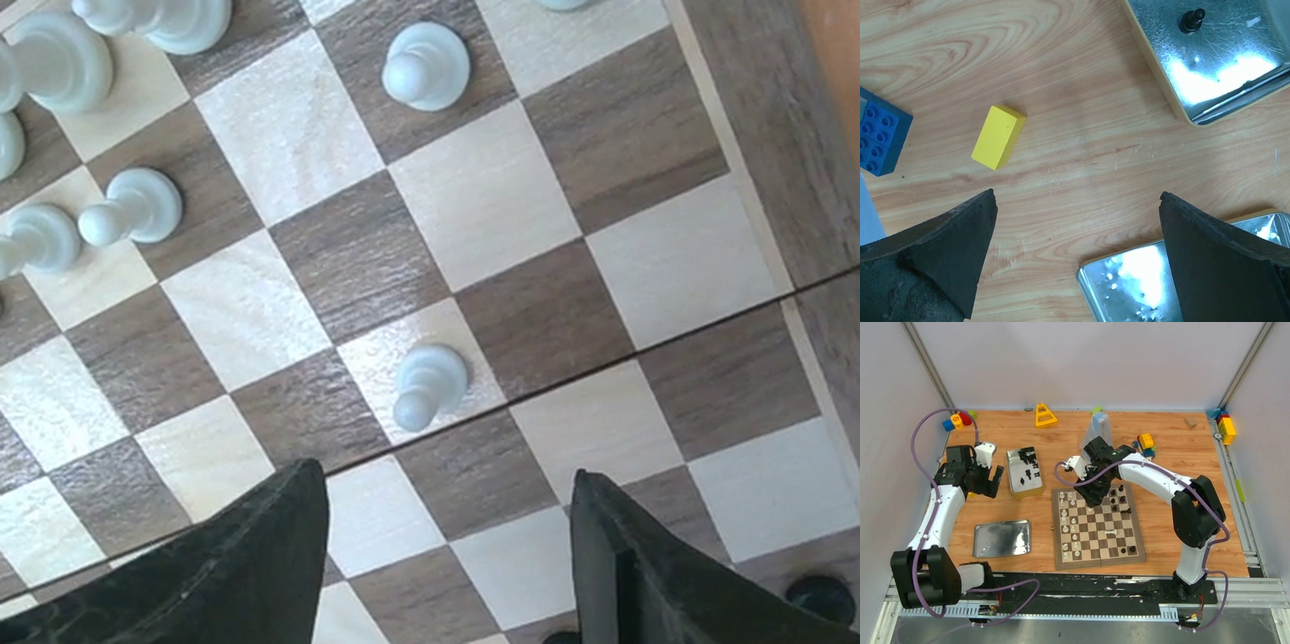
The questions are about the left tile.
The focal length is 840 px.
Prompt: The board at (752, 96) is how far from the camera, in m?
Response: 0.154 metres

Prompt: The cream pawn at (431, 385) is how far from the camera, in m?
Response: 0.188 metres

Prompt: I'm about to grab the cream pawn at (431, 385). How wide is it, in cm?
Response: 1.6 centimetres

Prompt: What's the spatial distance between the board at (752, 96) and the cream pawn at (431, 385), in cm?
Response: 8.8 centimetres

